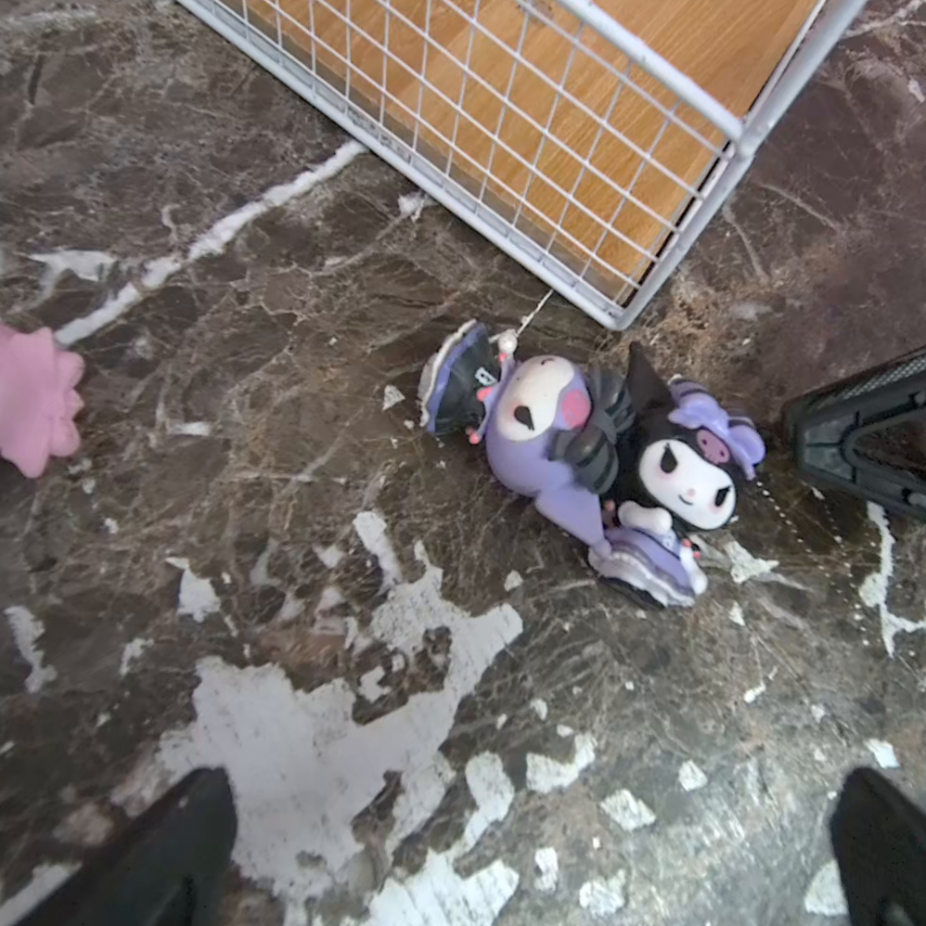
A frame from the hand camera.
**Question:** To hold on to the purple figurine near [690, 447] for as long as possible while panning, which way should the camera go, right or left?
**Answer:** right

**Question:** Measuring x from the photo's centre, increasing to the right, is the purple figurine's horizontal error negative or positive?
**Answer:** positive

